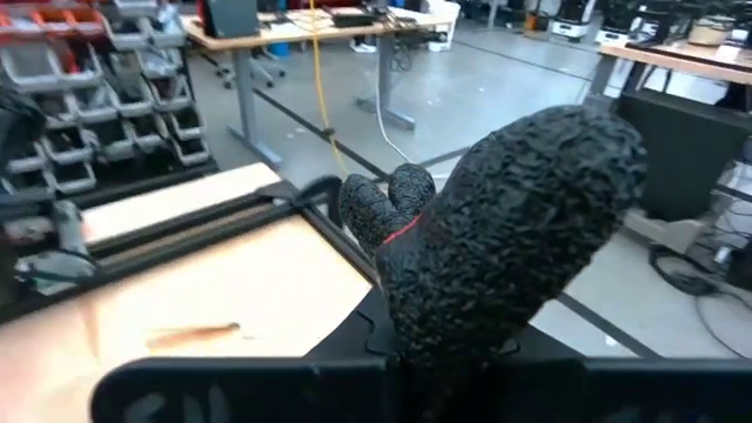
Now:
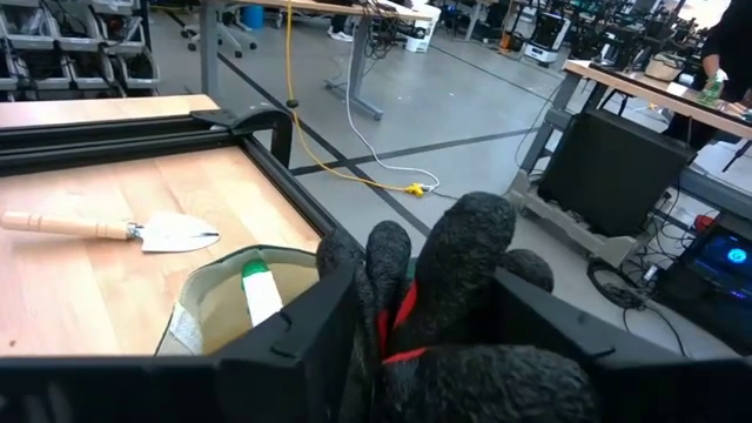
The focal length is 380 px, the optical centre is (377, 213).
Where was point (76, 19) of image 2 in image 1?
[131, 86]
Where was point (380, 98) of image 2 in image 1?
[410, 105]
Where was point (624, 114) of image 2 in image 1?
[670, 88]
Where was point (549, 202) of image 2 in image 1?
hidden
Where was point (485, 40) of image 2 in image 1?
[509, 25]
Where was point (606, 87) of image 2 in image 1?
[646, 64]
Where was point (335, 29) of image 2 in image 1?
[357, 42]
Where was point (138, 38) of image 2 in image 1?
[183, 93]
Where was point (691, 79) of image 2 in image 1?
[744, 35]
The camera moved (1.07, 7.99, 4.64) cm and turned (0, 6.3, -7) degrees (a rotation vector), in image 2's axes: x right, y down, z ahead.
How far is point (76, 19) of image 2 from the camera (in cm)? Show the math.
Same point in image 1: (131, 86)
Lens distortion: small
Corrected for the turn = (131, 86) rotated by (0, -6.3, 7) degrees = (86, 42)
Shift in y = 42 - 19 = 23 px
Pixels from centre = 42 - 213 = -171 px
Depth = (focal length * move down - pixels from centre * move ahead) / shift = (380 * 7.99 - (-171) * 4.64) / 23 = (3036.2 - (-793.44)) / 23 = 3829.64 / 23 = 166.5 cm
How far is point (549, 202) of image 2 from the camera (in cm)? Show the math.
Same point in image 1: hidden, so can't triangulate
Estimated depth ≈ 223.0 cm
